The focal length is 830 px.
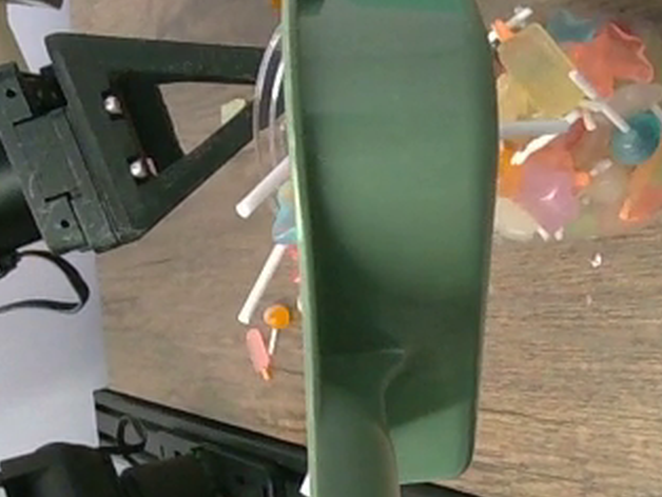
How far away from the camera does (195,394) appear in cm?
63.3

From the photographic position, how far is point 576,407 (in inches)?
12.31

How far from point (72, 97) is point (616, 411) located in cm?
21.6

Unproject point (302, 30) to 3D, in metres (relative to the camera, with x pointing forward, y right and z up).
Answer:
(0.094, -0.003, 0.024)

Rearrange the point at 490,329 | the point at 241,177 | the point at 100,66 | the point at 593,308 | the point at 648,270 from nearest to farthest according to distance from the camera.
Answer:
the point at 100,66, the point at 648,270, the point at 593,308, the point at 490,329, the point at 241,177

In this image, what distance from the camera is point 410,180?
0.094m

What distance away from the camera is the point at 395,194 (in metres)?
0.094

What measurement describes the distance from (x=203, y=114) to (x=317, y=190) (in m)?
0.497

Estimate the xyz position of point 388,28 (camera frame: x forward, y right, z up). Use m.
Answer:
(0.096, 0.007, 0.025)

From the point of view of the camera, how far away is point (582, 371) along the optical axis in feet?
1.012

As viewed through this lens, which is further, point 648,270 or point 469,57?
point 648,270

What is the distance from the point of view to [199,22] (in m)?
0.569

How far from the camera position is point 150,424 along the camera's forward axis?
2.321ft

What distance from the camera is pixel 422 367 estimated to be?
0.360ft

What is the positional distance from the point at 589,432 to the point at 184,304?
38.8cm

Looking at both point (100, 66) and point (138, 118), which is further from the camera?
point (138, 118)

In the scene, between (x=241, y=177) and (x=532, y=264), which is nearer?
(x=532, y=264)

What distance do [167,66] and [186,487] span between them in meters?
0.370

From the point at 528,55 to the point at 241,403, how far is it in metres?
0.386

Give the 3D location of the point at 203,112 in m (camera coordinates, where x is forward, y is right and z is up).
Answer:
(0.574, -0.087, 0.093)

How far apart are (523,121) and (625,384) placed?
0.386ft

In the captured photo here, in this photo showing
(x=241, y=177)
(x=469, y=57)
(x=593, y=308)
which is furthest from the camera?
(x=241, y=177)

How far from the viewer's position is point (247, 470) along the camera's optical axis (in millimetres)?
535
